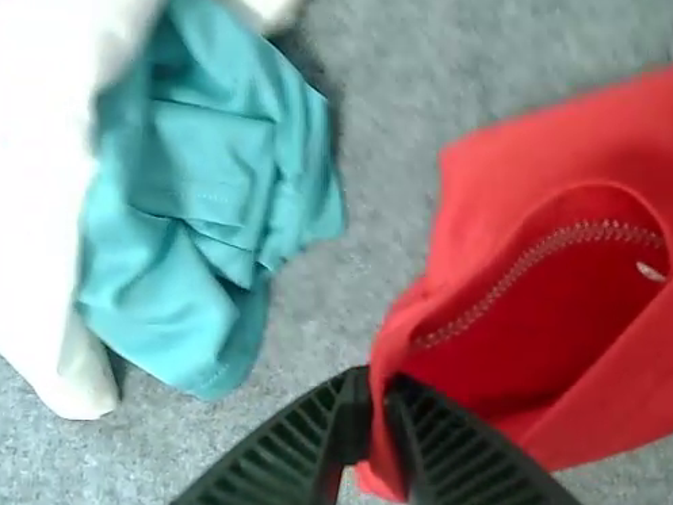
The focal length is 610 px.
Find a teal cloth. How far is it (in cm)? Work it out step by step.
Location: (214, 188)
Endpoints: (104, 341), (287, 61)
Apparent size = √((287 − 104)² + (341 − 61)²) = 334 px
Physical size ≈ 14.1 cm
Distance from the camera = focal length × physical size ÷ apparent size = 610 × 14.1 ÷ 334 = 25.8 cm
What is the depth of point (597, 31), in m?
0.24
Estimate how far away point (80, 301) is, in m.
0.25
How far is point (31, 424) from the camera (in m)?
0.31
